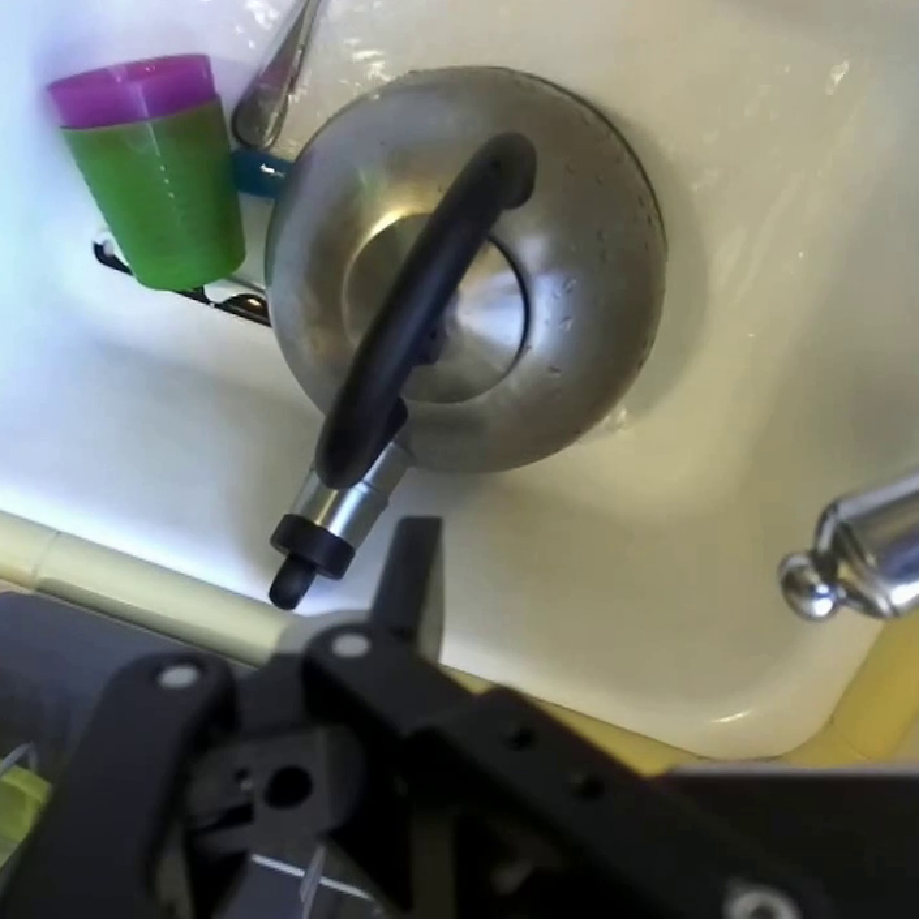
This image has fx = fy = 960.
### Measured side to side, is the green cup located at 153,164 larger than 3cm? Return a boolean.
True

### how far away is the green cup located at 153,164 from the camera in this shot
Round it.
45cm.

